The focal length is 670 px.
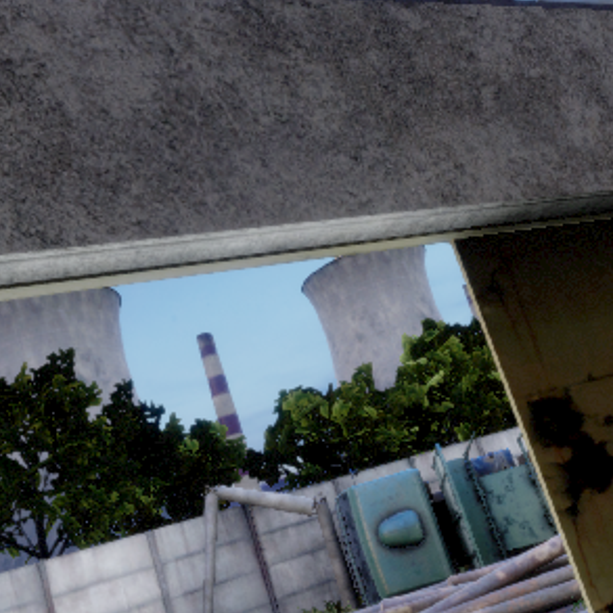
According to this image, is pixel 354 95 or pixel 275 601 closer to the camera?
pixel 354 95

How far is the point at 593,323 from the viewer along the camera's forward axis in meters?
2.92

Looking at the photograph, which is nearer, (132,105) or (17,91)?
(17,91)

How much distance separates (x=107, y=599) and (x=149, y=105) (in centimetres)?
1714

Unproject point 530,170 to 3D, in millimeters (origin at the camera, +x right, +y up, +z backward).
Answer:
(857, 508, -2784)

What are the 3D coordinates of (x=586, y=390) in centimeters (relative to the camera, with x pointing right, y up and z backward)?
(111, -35, -276)

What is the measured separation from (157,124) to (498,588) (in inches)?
465

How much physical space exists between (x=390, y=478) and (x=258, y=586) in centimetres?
530

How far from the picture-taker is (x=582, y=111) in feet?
10.0

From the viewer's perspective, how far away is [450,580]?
12894 mm

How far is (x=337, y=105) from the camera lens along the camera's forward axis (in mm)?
2502

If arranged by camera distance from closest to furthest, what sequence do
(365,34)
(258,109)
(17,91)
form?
(17,91) → (258,109) → (365,34)

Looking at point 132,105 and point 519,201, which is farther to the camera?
point 519,201

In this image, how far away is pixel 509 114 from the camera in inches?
113

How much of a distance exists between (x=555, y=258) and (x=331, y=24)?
1.32 metres

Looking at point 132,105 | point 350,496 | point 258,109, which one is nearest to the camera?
point 132,105

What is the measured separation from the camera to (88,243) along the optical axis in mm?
1902

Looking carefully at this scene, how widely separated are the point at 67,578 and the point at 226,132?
17.0 m

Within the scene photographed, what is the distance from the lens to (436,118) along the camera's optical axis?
8.80 ft

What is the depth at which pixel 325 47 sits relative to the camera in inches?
102

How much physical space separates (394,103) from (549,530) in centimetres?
1707

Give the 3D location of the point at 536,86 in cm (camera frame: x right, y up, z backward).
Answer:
(93, 88, -300)

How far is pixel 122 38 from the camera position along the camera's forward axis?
2.23 m
